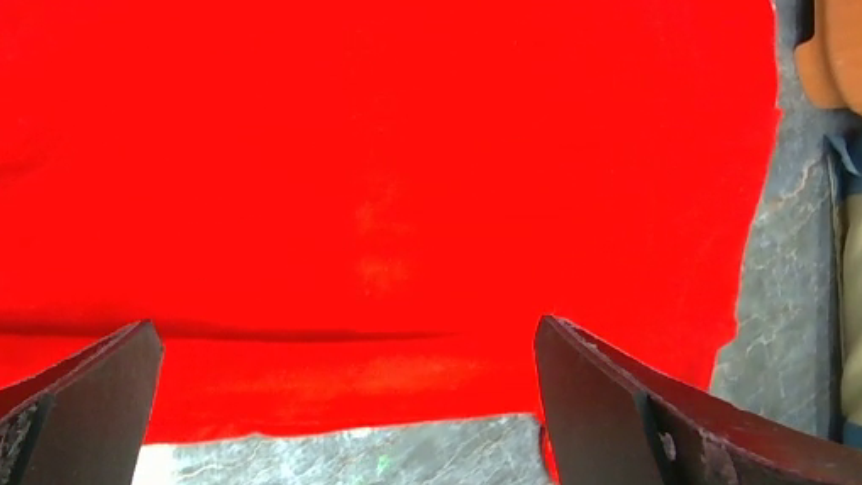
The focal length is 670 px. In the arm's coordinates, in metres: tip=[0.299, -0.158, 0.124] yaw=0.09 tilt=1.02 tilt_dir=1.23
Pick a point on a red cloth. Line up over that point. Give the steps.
Red cloth: pixel (336, 111)
Spot straight below the gripper: (175, 308)
Gap right in the image ≈ 0.068 m
Gap up in the image ≈ 0.080 m
Image right, in the arm's axes = (cos(yaw), sin(yaw)) = (cos(0.09), sin(0.09)) = (0.996, 0.090)
Image up, in the arm's axes = (-sin(yaw), cos(yaw)) = (-0.090, 0.996)
Move = gap right × image right + gap up × image up = 0.068 × (0.996, 0.090) + 0.080 × (-0.090, 0.996) = (0.061, 0.086) m
Target = tip + move = (0.299, -0.158) + (0.061, 0.086) = (0.360, -0.072) m
Distance to move = √(0.061² + 0.086²) = 0.105 m
Lined up already (within 0.02 m)? 0.105 ≥ 0.02, so no
